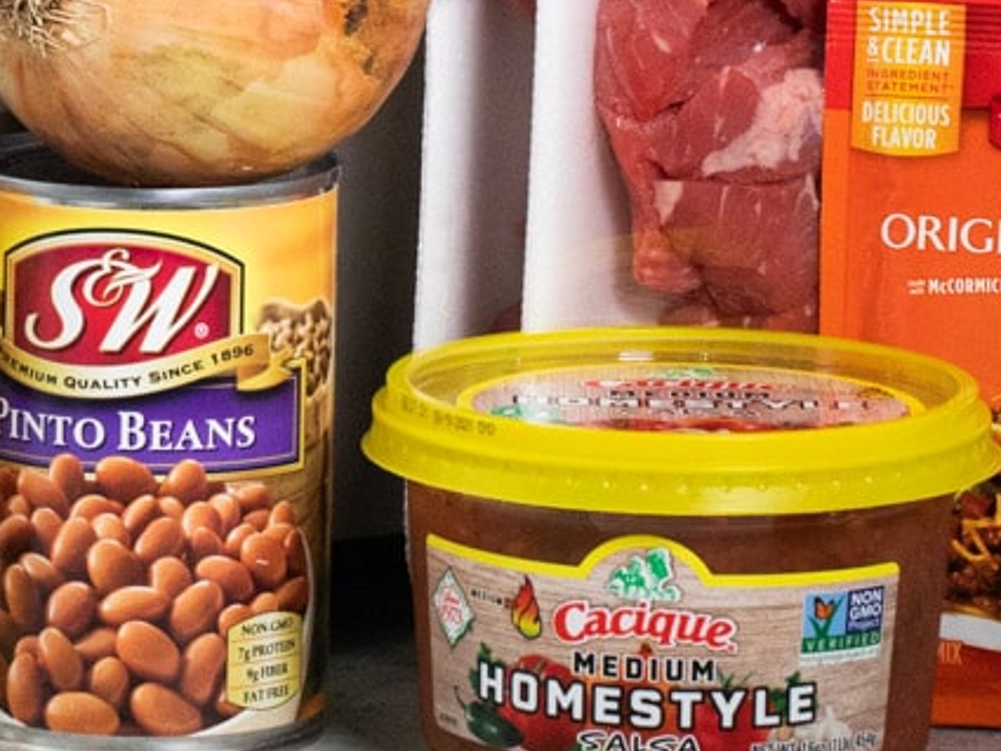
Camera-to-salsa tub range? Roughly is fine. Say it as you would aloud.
Thirty-six inches

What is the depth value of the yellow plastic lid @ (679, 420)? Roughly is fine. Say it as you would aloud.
Thirty-seven inches

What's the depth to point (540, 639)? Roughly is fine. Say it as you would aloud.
Thirty-six inches

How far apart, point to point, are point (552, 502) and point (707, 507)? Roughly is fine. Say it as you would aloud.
One inch

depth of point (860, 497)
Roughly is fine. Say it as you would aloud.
Thirty-six inches

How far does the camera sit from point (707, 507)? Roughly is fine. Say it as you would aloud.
Thirty-six inches

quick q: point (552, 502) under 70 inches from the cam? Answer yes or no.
Yes

